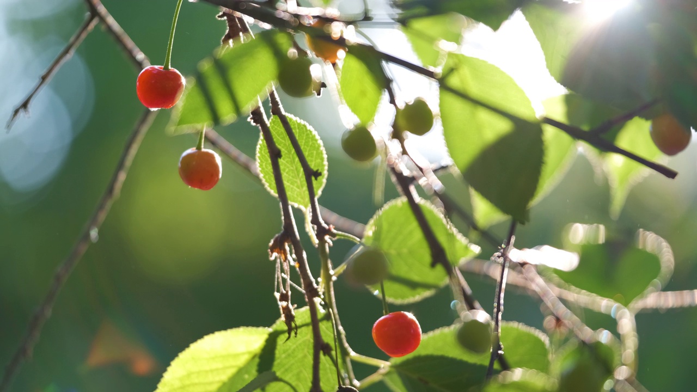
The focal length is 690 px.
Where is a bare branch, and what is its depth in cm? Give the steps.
Position in the image: (500, 297)
Edge pixels: (490, 377), (512, 219)
Span in the image = sqrt((512 - 490)**2 + (377 - 219)**2) = 160 px
True span ~ 3.9 cm
Depth = focal length * true span / span in the image = 690 * 3.9 / 160 = 16.8 cm
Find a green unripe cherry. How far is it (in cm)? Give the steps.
Position in the image: (475, 331)
Edge pixels: (475, 309), (477, 353)
Span in the image = sqrt((477 - 475)**2 + (353 - 309)**2) = 44 px
True span ~ 1.2 cm
Depth = focal length * true span / span in the image = 690 * 1.2 / 44 = 18.8 cm
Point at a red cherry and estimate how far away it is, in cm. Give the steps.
Position in the image: (159, 87)
Edge pixels: (135, 88), (185, 84)
Span in the image = sqrt((185 - 135)**2 + (88 - 84)**2) = 50 px
True span ~ 1.4 cm
Depth = focal length * true span / span in the image = 690 * 1.4 / 50 = 19.3 cm
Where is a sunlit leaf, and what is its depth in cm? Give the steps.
Position in the image: (492, 133)
Edge pixels: (460, 55), (525, 220)
Span in the image = sqrt((525 - 460)**2 + (220 - 55)**2) = 177 px
True span ~ 4.1 cm
Depth = focal length * true span / span in the image = 690 * 4.1 / 177 = 16.0 cm
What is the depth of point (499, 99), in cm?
16.1
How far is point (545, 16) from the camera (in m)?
0.17
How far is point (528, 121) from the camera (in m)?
0.15
